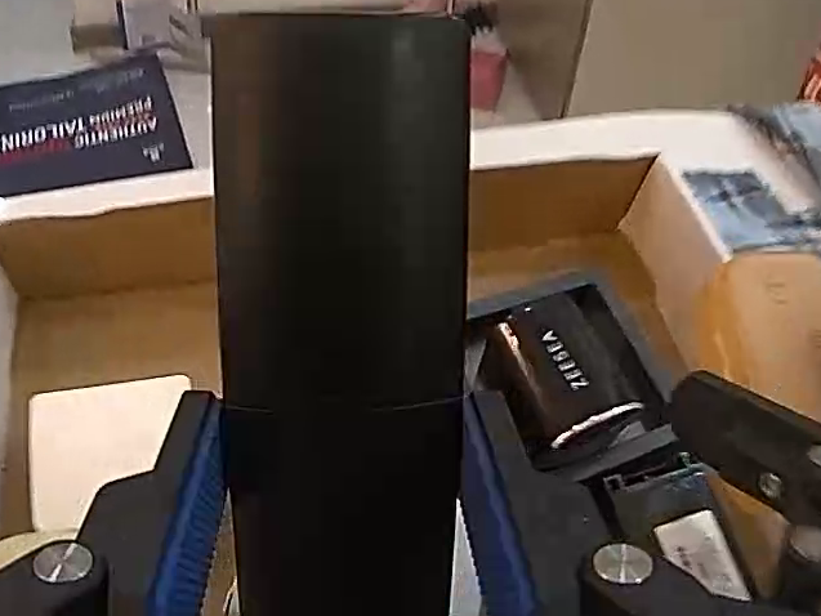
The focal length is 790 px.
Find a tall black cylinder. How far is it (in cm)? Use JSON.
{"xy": [338, 241], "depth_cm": 9.8}
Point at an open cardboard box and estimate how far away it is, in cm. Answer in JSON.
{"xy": [83, 268], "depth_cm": 25.8}
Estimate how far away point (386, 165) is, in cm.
9.7
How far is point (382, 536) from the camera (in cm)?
10.2
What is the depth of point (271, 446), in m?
0.10
